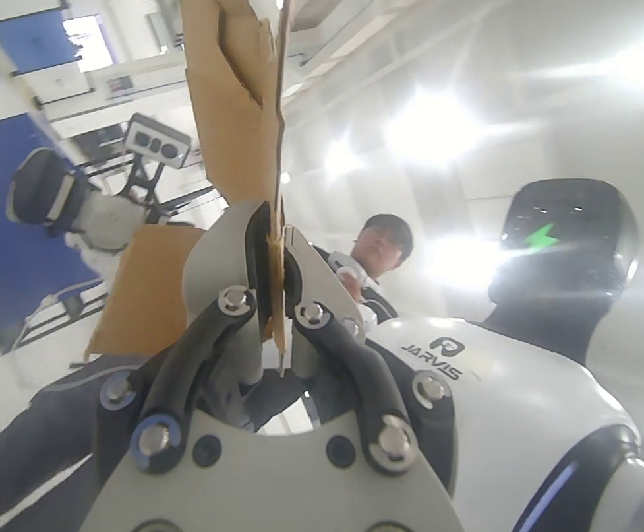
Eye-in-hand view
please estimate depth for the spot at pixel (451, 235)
536.9 cm from the camera.
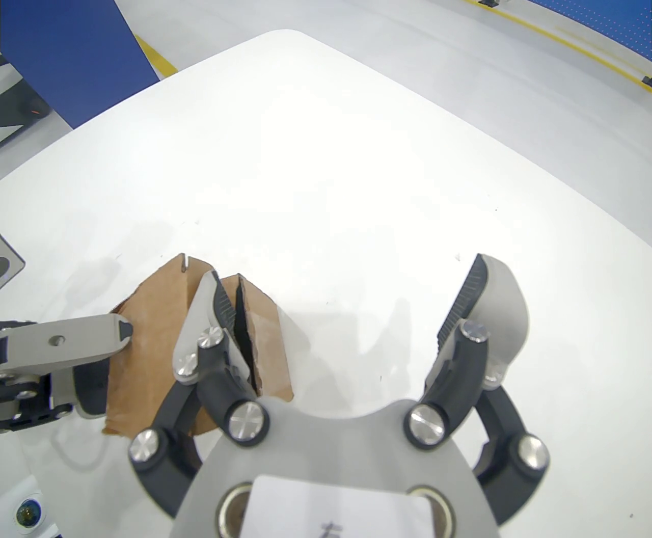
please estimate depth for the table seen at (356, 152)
31.2 cm from the camera.
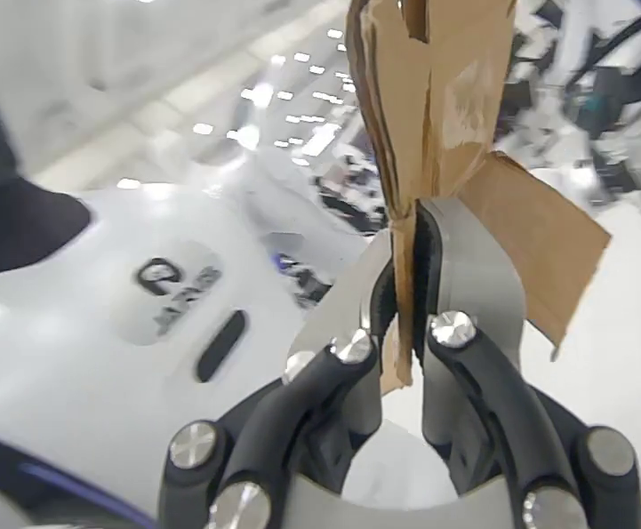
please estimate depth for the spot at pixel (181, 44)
571.7 cm from the camera.
